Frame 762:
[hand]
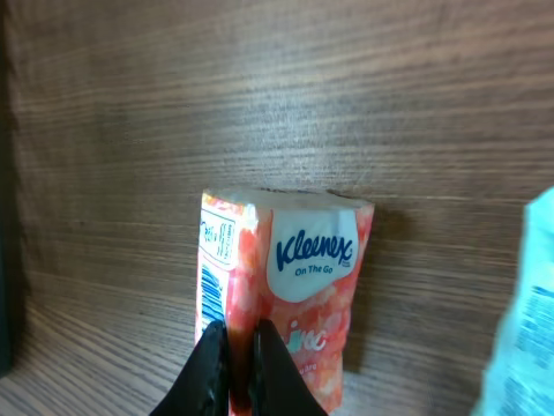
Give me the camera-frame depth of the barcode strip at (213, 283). approximately 0.092 m
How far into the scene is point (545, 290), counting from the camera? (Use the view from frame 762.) approximately 0.091 m
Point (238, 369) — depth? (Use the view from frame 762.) approximately 0.086 m
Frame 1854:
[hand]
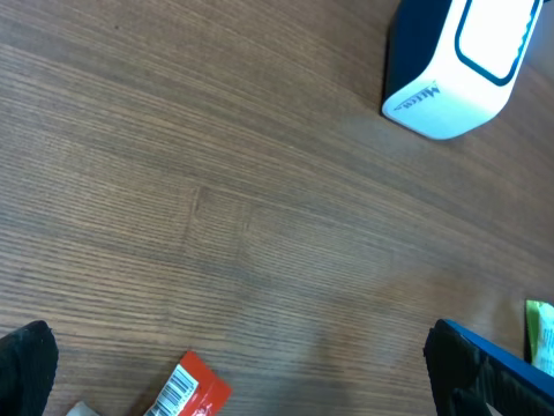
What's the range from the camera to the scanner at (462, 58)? approximately 0.277 m
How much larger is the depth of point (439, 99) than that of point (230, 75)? approximately 0.048 m
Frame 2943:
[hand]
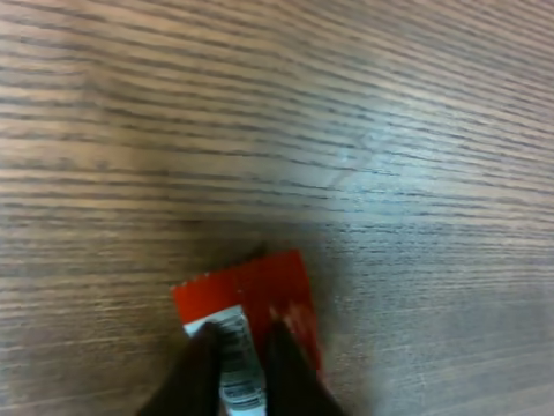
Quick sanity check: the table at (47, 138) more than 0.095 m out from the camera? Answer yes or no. no
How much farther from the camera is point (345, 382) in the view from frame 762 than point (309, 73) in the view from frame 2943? 0.045 m
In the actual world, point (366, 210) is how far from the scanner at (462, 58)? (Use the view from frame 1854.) approximately 0.127 m
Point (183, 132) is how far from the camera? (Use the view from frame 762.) approximately 0.165 m
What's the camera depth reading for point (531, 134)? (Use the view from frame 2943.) approximately 0.140 m
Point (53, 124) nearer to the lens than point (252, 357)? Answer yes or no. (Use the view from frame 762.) no
